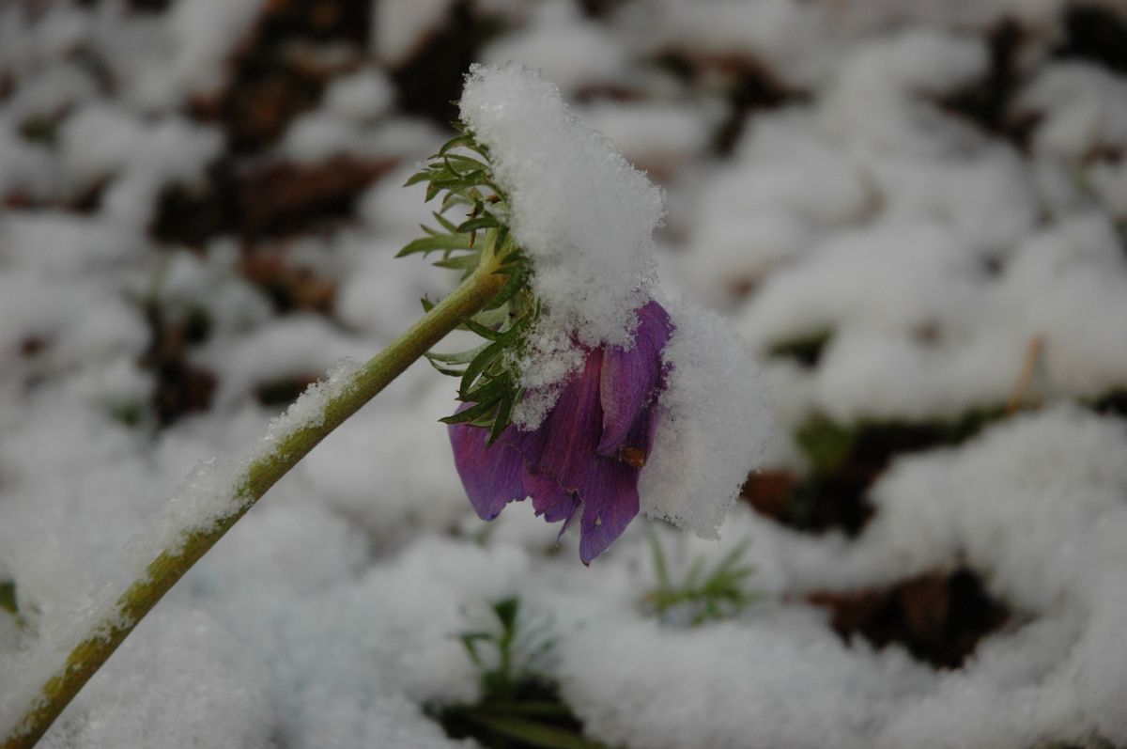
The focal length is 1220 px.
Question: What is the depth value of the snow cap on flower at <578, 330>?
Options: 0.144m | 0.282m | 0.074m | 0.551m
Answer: 0.144m

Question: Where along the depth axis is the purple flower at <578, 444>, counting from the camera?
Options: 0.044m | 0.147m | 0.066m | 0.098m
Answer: 0.147m

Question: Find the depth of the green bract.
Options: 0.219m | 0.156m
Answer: 0.156m

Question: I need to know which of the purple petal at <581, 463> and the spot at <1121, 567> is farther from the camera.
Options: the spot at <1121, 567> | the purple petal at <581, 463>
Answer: the spot at <1121, 567>

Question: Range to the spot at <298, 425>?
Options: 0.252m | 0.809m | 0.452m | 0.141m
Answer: 0.141m

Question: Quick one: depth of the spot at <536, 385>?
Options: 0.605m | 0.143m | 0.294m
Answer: 0.143m

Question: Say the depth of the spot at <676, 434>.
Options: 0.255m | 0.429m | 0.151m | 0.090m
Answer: 0.151m

